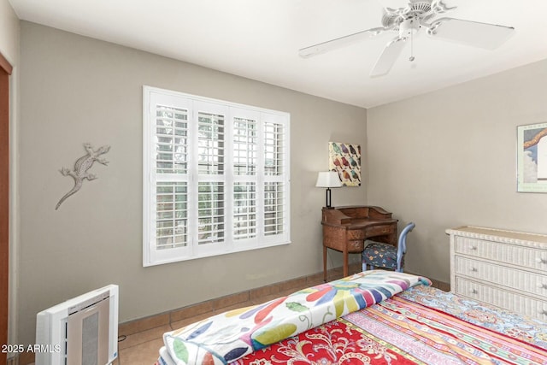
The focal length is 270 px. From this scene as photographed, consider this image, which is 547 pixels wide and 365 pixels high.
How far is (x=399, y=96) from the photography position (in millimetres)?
3672

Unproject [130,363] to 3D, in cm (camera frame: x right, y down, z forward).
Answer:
(-106, 134, 201)

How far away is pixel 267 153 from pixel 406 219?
216cm

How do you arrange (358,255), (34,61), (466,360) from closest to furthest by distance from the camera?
(466,360), (34,61), (358,255)

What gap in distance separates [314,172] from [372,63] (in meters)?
1.46

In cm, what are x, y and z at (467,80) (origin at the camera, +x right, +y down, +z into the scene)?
(224, -117, 313)

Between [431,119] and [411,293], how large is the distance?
2.64 meters

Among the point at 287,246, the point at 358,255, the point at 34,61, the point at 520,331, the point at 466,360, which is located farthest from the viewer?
the point at 358,255

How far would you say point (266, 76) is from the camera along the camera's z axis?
3.00 meters

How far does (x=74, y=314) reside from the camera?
170 cm

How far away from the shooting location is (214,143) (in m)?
2.78

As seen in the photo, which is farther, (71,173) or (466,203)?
(466,203)

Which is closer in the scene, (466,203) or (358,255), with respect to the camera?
(466,203)

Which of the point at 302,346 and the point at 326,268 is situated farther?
the point at 326,268

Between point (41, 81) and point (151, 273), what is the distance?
68.5 inches

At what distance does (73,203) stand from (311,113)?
276 cm

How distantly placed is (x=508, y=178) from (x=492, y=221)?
1.60ft

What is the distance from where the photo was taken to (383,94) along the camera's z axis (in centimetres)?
361

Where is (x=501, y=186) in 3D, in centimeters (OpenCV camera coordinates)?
(241, 5, 288)

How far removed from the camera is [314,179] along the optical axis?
3598 mm

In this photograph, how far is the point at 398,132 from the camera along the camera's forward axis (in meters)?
3.83

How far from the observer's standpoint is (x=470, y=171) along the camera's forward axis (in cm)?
312

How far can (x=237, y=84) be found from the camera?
297cm
